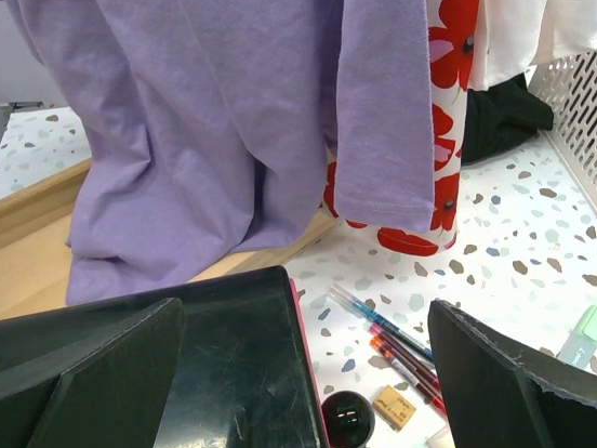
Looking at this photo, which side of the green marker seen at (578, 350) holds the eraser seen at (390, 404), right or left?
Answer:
left
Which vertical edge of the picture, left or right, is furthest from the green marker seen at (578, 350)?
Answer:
left
